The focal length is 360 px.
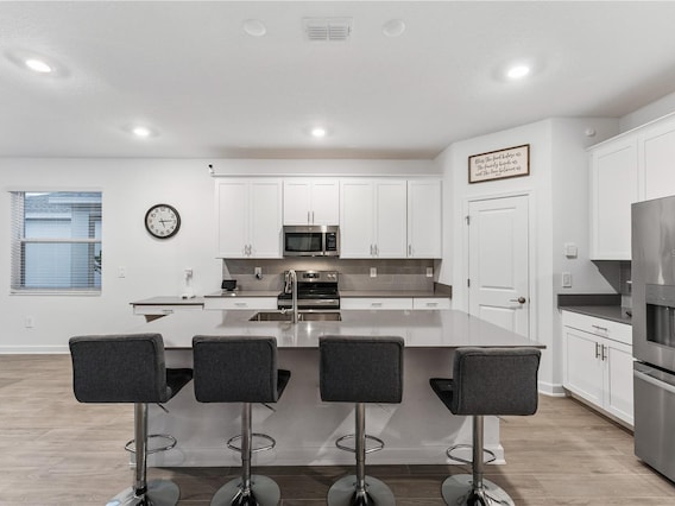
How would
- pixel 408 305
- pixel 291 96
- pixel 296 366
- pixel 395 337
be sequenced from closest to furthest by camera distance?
pixel 395 337
pixel 296 366
pixel 291 96
pixel 408 305

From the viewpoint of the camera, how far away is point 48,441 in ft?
8.76

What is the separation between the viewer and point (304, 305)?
4328 mm

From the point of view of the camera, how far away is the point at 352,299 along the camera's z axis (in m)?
4.40

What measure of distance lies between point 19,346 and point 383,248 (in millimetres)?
5060

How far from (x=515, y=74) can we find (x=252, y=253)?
334 centimetres

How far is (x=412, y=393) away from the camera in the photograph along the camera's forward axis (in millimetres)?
2337

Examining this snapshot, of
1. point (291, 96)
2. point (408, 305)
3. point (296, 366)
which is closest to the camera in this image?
point (296, 366)

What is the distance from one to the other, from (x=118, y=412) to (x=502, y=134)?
14.9ft

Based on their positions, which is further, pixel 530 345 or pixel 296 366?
pixel 296 366

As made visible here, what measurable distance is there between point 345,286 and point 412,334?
2843 mm

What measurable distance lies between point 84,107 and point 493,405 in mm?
3936

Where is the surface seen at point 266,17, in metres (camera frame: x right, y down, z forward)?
(-0.39, -1.31, 2.03)

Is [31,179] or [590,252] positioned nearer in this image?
[590,252]

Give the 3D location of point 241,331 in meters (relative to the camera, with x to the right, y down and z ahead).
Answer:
(-0.56, 0.46, 2.12)

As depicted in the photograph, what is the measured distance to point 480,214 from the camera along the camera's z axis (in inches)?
160

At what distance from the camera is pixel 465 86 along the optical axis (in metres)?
2.86

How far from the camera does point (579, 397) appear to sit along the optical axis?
3275 millimetres

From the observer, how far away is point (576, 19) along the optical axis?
2.05 m

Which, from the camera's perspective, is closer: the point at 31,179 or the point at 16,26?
the point at 16,26

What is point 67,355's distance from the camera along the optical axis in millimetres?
4838

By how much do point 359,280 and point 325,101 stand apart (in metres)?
2.53

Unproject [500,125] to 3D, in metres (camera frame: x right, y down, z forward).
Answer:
(1.66, -1.30, 3.72)
